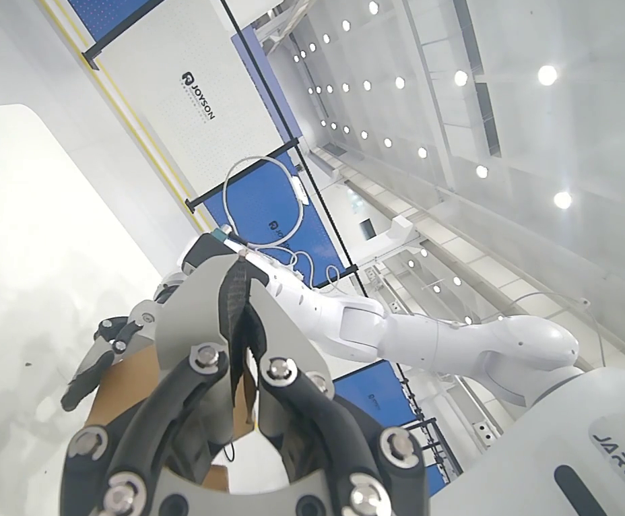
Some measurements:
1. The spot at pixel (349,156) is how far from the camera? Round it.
766 cm.
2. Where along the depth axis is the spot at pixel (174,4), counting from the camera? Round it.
226 cm.
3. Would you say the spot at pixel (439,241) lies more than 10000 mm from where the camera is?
No.
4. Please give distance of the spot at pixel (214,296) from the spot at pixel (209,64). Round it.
290 cm.
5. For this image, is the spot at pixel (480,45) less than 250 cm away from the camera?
No.
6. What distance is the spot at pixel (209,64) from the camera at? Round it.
246 cm.
